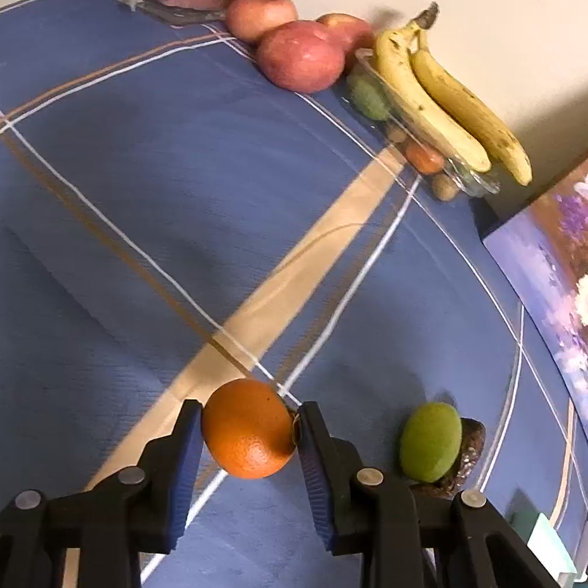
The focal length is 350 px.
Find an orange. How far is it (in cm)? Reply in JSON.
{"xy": [247, 432], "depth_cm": 10.5}
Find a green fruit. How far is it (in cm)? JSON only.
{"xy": [431, 437], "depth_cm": 17.4}
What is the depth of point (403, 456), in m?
0.183
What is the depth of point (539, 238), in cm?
27.5
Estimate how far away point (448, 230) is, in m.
0.290
